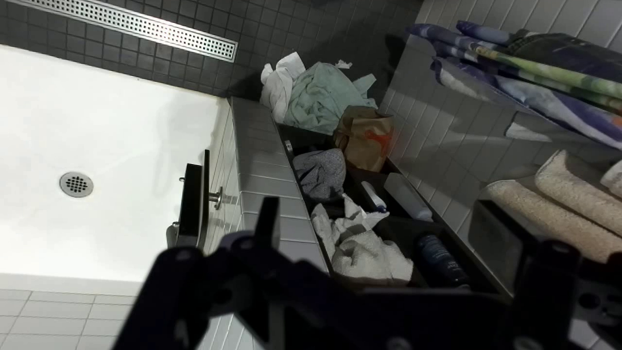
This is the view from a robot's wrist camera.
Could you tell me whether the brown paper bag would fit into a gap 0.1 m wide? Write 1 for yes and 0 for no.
0

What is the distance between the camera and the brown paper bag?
1.22 m.

